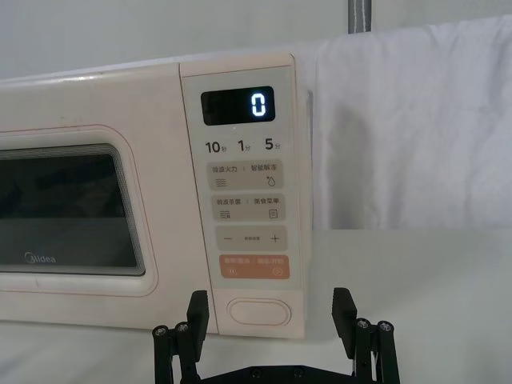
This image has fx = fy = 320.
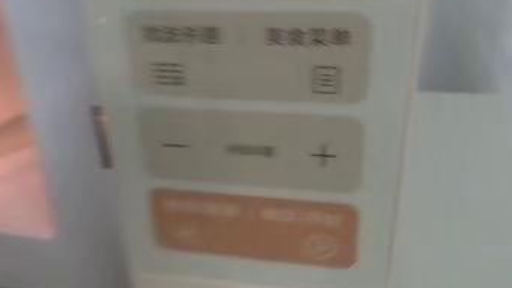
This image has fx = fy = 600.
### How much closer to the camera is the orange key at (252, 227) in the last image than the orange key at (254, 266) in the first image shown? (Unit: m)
0.093 m

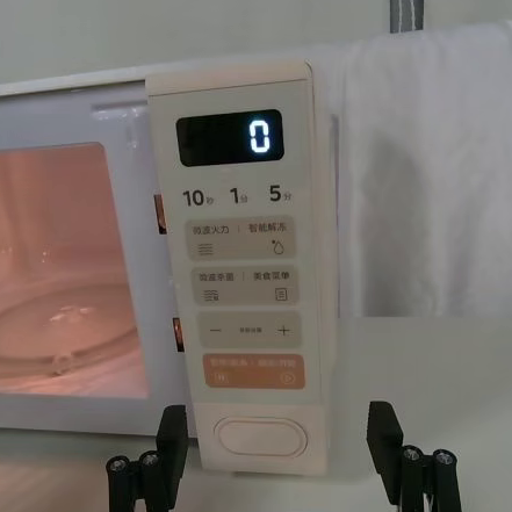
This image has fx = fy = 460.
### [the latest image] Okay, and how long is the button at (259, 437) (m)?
0.055 m

